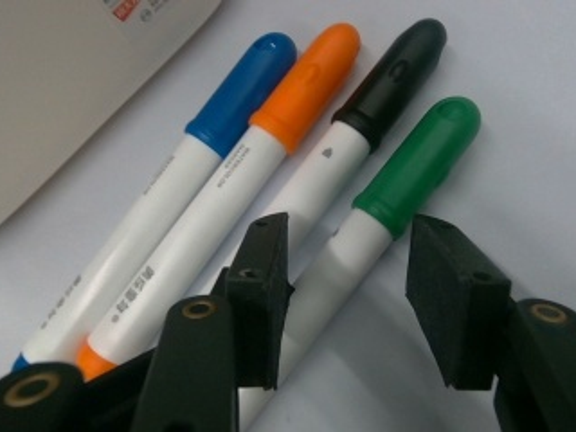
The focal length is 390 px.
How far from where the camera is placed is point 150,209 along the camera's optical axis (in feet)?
0.402

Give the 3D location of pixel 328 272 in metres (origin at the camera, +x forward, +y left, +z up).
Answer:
(0.110, -0.012, -0.016)

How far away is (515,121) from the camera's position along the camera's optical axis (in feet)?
0.398

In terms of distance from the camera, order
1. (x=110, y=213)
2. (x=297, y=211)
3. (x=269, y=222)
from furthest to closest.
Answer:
(x=110, y=213), (x=297, y=211), (x=269, y=222)

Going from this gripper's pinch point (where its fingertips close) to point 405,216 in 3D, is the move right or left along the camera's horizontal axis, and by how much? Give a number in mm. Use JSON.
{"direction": "right", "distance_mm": 19}

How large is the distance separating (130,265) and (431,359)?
0.092 meters

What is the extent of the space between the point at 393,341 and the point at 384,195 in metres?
0.042

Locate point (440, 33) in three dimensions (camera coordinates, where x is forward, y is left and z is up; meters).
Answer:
(0.120, -0.048, 0.058)

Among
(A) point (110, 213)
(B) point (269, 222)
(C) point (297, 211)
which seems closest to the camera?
(B) point (269, 222)

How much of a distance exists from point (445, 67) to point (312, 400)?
116mm

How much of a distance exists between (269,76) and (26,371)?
0.102 meters

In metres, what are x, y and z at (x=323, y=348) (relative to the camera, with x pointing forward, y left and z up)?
(0.115, -0.011, -0.039)

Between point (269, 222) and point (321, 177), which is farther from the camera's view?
point (321, 177)

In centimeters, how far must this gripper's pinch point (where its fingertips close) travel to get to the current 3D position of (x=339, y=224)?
1.2

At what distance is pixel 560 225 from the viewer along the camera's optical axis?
0.111m

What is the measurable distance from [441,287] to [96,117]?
0.123 metres

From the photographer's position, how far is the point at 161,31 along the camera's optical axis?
0.431ft

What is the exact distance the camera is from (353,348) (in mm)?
113

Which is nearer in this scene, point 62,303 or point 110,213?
point 62,303

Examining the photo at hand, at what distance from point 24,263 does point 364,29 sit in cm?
14.7

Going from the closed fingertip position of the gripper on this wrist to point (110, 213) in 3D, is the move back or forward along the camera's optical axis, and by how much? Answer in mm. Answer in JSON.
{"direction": "forward", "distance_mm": 29}

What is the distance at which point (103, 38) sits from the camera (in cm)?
11.8

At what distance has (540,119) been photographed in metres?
0.120

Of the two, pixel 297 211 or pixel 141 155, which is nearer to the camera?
pixel 297 211

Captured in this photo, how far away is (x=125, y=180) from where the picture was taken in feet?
0.469

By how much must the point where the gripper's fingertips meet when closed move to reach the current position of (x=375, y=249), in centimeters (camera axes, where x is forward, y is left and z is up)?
(0.1, -1.0, -0.3)

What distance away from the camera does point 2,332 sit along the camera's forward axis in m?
0.137
